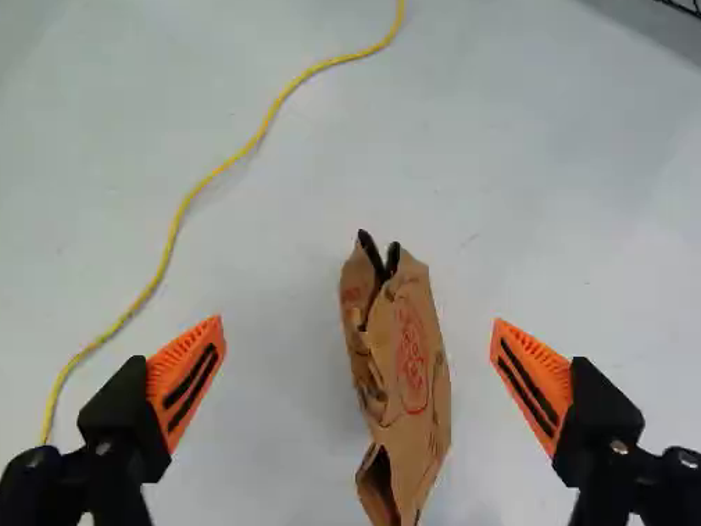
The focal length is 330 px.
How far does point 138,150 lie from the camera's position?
760 mm

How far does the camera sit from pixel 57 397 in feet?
2.353

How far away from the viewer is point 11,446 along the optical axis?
0.710 meters

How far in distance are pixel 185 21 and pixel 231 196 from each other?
17.79 inches

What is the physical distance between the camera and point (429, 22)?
0.762 metres

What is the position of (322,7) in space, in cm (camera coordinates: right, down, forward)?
(-6.7, -60.8, 77.3)

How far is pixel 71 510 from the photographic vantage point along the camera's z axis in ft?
0.360

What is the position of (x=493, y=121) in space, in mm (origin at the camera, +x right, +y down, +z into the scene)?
(325, -322, 737)

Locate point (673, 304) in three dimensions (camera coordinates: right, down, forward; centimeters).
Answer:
(70.1, 9.1, 68.7)

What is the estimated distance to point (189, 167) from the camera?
2.464 feet

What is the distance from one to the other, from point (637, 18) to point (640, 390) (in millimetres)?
867

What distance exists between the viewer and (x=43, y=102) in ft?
2.567

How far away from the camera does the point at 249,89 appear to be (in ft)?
2.498

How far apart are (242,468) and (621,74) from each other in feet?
3.991

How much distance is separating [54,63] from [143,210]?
45.0cm

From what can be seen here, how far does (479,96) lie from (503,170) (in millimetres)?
181

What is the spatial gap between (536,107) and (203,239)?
80.9 centimetres

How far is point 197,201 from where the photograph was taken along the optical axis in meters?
0.744
